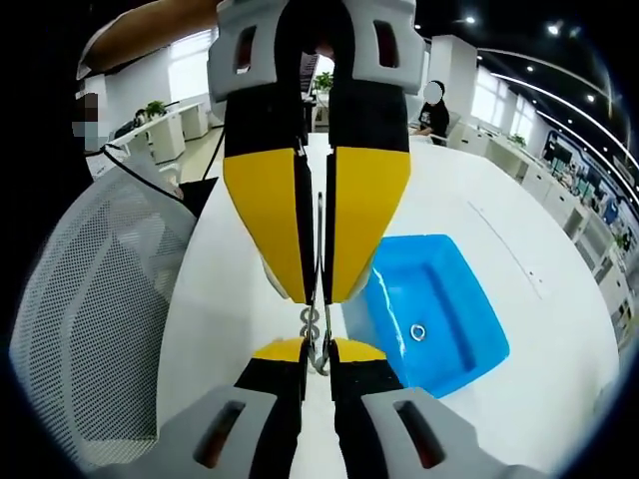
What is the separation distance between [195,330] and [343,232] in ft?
0.689

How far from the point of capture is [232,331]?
0.188 meters

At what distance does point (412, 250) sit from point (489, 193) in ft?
1.604

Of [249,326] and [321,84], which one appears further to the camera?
[321,84]

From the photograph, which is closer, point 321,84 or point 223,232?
point 223,232

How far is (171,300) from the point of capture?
0.661 ft

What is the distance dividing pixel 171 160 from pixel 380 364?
3706mm

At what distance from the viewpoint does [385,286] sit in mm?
234

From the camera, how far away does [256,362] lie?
2.99 inches

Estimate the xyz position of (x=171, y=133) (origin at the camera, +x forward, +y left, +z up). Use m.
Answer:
(2.265, 2.275, 1.682)

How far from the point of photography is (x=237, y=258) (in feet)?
0.847

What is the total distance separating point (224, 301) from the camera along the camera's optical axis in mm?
212

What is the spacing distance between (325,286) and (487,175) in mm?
878

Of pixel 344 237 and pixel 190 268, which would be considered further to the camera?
pixel 190 268

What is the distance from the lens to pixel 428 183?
454 millimetres

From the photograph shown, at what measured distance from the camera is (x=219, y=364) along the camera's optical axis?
0.528ft

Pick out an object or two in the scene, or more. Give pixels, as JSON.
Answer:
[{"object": "thin metal tweezers", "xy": [319, 249]}]

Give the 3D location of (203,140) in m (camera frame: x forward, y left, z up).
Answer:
(3.154, 2.211, 1.945)
